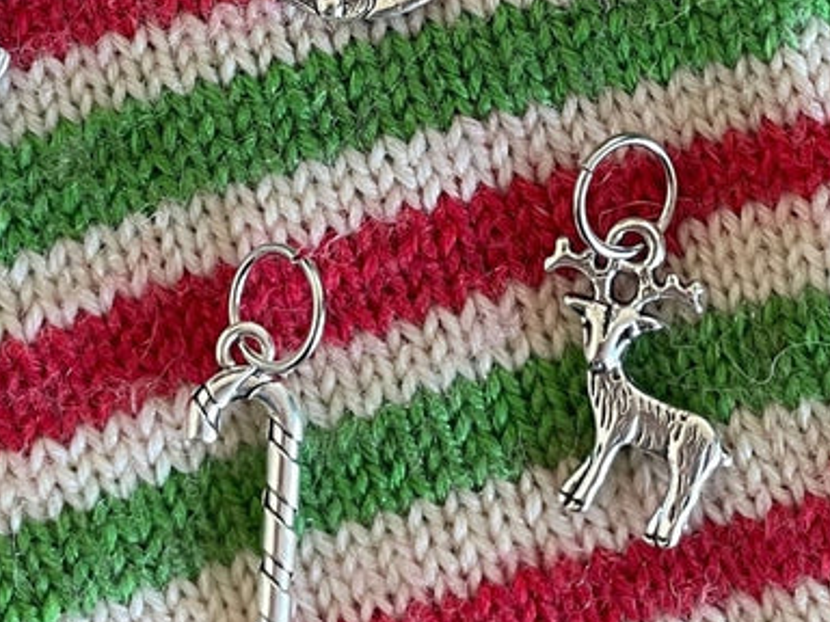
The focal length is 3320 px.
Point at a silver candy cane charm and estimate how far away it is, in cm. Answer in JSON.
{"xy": [279, 448], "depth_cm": 29.5}
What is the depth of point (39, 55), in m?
0.298
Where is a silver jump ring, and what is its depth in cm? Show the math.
Position in the image: (245, 325)
Opposite edges: (266, 242), (288, 374)
Size in pixels = √((288 - 266)² + (374 - 242)²) = 134 px
Physical size ≈ 1.2 cm
Depth = focal length × physical size / size in pixels = 3320 × 1.2 / 134 = 29.7 cm
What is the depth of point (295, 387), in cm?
29.7
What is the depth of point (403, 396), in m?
0.297
